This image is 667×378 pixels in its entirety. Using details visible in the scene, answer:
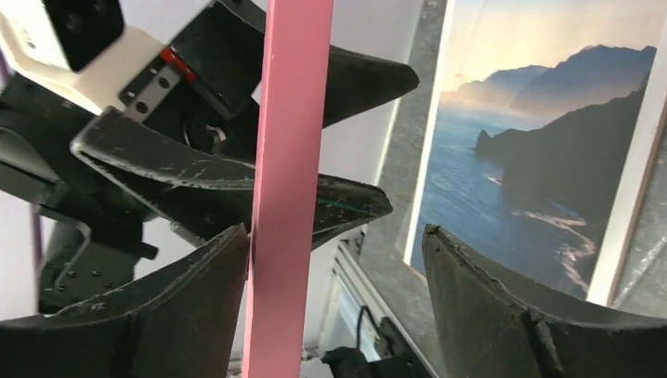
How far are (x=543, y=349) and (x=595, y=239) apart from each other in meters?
0.359

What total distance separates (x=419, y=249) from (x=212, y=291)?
1.709 ft

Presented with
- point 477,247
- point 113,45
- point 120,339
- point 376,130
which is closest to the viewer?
point 120,339

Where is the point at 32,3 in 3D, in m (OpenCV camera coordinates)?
(-0.118, -0.073, 0.157)

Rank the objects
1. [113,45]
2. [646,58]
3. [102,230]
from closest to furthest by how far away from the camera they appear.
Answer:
1. [113,45]
2. [102,230]
3. [646,58]

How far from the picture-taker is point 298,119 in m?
0.129

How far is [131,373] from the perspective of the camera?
0.066 meters

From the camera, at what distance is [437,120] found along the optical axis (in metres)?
0.564

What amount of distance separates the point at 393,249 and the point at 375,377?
0.199 m

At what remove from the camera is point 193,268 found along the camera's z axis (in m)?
0.100

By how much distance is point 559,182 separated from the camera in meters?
0.390

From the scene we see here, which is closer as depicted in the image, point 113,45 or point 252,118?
point 113,45

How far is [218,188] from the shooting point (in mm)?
162

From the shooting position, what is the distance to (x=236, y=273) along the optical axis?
129 millimetres

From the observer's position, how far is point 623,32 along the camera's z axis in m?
0.338

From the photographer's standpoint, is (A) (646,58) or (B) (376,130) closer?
(A) (646,58)

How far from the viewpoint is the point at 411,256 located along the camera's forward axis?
0.618m

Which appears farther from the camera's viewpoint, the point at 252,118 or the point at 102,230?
the point at 102,230

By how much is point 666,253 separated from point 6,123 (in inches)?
17.81

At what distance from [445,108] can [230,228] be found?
47.0 cm

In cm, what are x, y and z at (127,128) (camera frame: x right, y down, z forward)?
(-8.2, -2.4, 16.0)

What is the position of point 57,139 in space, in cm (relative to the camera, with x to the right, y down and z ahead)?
(-15.6, -2.8, 22.6)

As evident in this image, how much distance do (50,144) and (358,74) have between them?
0.580 feet
